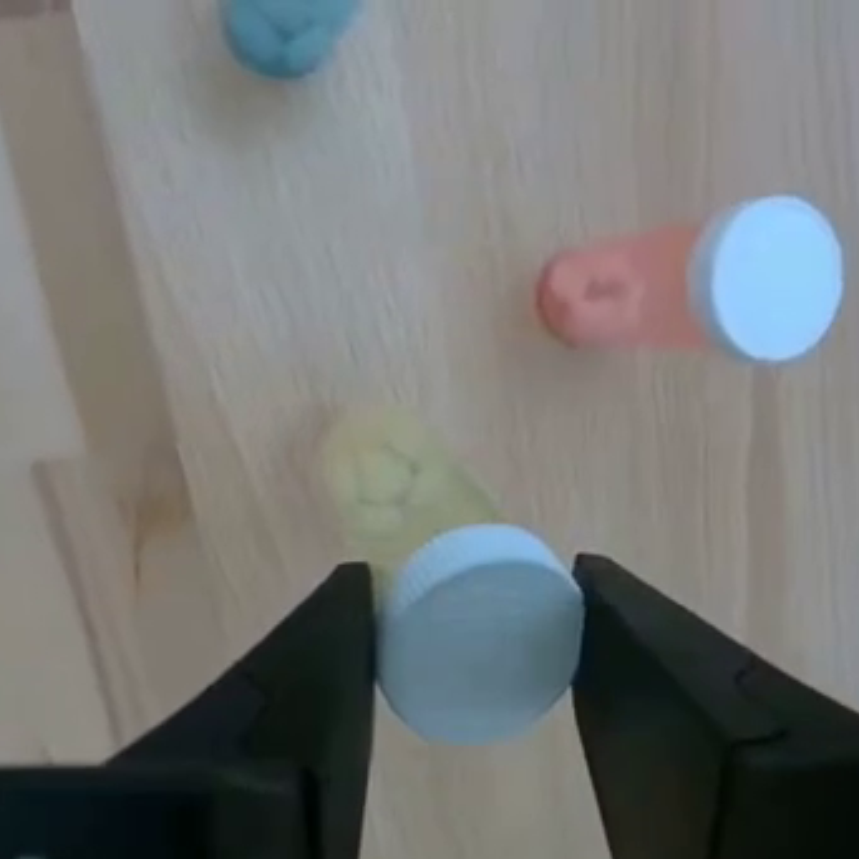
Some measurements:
Question: Would turning the camera left reduce the error in centring the reddish bottle at pixel (608, 293)?
Answer: No.

Question: Project the centers of the reddish bottle at pixel (608, 293) and the white cap at pixel (479, 628) onto the image's horizontal axis. Which end of the resulting interval, right or left, comes from the white cap at pixel (479, 628)?
Answer: Left.

Question: Would the camera flash's light be stronger by the time it reached the white cap at pixel (479, 628) than at the reddish bottle at pixel (608, 293)?
Answer: Yes.

Question: Calling sorted(objects, key=lambda o: o.y) on pixel coordinates with y pointing down, which is first, the white cap at pixel (479, 628) or the reddish bottle at pixel (608, 293)?
Answer: The reddish bottle.

Question: Imagine walking toward the camera from a point far beyond both objects along its line of sight. Which would you reach second, the white cap at pixel (479, 628) or the reddish bottle at pixel (608, 293)?
Answer: The white cap.

Question: Measuring distance in pixels from the image's bottom edge, which of the white cap at pixel (479, 628) or the reddish bottle at pixel (608, 293) is farther?
Answer: The reddish bottle.

